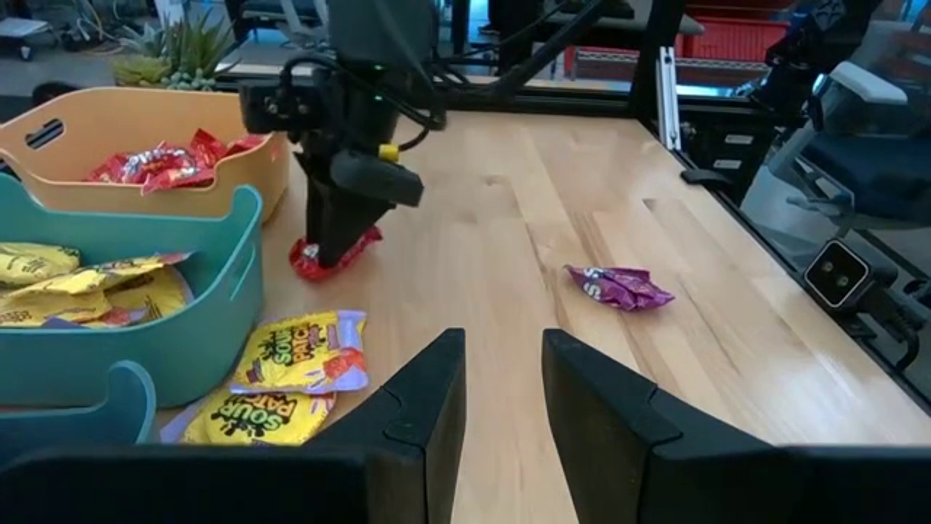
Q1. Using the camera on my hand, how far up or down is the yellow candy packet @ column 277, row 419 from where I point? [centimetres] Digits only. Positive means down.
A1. 11.2

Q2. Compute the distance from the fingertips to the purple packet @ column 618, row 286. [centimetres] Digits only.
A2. 28.4

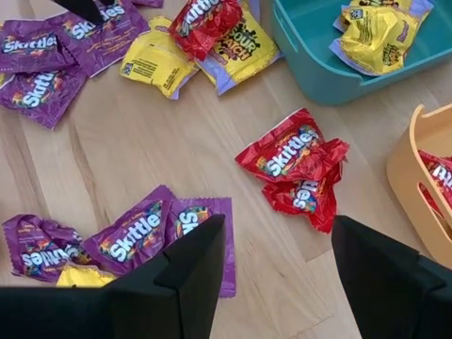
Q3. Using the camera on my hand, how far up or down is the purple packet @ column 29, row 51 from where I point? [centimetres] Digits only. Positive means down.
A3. -6.3

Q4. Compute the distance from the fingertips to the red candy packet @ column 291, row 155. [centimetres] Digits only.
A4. 15.7

